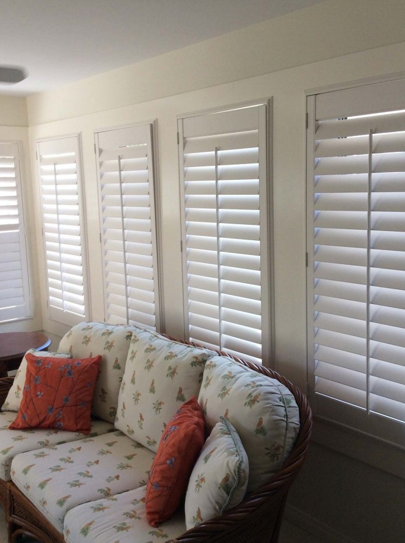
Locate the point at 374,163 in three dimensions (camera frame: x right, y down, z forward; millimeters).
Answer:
(670, -422, 2081)

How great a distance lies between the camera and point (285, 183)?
2474 millimetres

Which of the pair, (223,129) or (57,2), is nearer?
(57,2)

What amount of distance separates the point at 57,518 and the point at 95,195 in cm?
223

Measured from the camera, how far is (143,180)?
130 inches

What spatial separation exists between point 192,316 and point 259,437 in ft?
3.94

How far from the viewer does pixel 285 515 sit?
2697mm

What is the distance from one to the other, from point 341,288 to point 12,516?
1.84m

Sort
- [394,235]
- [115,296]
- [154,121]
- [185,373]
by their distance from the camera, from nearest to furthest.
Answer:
1. [394,235]
2. [185,373]
3. [154,121]
4. [115,296]

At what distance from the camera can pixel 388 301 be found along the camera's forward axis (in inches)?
82.4

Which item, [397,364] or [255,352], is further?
[255,352]

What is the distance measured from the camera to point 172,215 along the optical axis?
316 cm

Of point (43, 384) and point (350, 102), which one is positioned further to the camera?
point (43, 384)

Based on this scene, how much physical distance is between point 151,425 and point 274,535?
75 cm

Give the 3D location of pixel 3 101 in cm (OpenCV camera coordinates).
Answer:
(-159, -136, 431)

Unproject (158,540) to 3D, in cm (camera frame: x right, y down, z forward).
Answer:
(-15, 91, 186)

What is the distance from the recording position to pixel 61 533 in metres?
2.13

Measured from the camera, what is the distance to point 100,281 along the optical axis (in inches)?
153

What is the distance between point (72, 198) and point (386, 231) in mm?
2590

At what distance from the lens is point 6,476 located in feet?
8.32

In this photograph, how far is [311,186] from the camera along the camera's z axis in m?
2.33

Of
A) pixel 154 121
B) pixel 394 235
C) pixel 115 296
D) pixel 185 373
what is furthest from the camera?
pixel 115 296

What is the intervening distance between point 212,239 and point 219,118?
2.07ft
